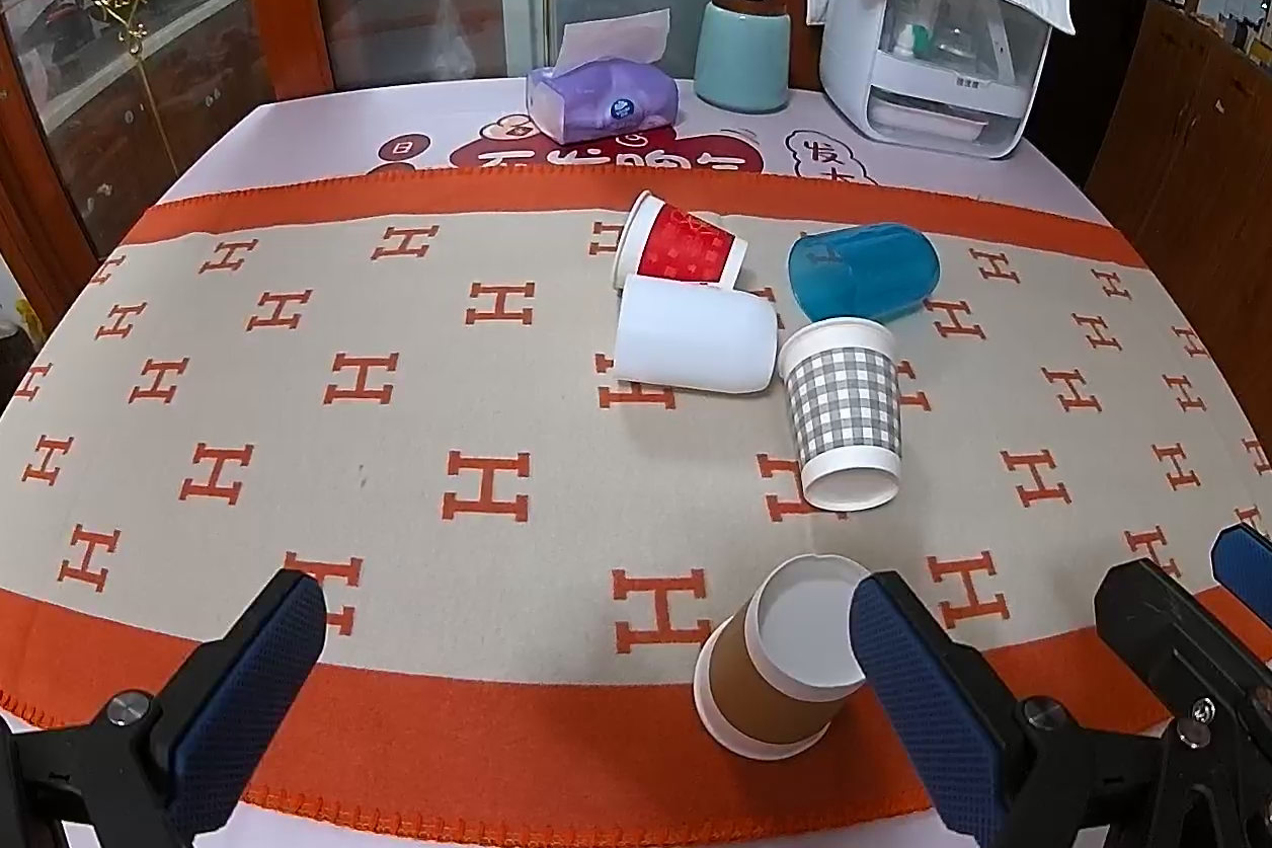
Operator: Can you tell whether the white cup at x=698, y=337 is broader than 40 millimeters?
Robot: yes
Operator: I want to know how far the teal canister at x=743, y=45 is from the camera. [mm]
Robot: 597
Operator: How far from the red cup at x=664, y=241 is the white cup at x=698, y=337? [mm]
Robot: 80
